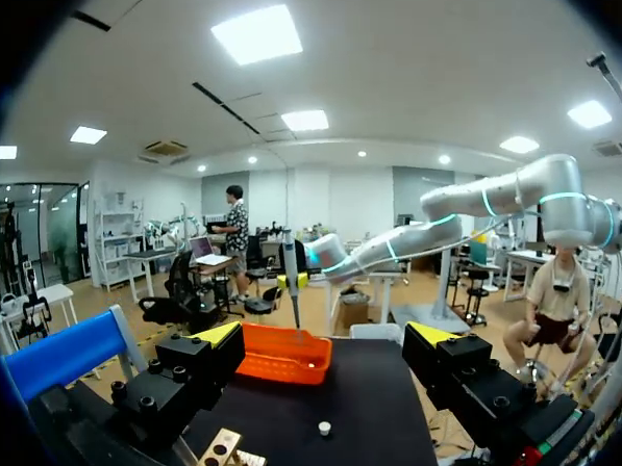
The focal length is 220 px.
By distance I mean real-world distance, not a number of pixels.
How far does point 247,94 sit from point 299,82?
0.620m

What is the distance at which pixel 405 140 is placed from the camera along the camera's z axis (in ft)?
11.200

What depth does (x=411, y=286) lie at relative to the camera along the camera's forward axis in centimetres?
355.4

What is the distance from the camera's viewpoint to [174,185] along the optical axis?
16.243ft

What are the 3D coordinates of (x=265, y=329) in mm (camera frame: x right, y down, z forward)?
(-139, 285, 605)

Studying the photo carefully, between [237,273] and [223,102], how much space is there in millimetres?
2218

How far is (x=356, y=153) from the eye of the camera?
423.0cm

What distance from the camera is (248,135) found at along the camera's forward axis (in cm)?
340.9

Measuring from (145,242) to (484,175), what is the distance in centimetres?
857.8

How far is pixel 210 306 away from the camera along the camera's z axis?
95.88 inches

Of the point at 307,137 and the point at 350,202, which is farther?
the point at 350,202

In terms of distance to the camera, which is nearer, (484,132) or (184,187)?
(484,132)

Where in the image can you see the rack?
(229, 458)

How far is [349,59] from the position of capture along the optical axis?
153.4cm

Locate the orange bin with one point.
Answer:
(285, 355)

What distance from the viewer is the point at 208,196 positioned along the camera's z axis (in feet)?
19.344

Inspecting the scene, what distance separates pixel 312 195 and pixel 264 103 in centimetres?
290.6

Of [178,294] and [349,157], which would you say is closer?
[178,294]

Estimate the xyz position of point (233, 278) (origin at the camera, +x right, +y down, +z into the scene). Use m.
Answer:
(-1.201, 0.691, 3.237)
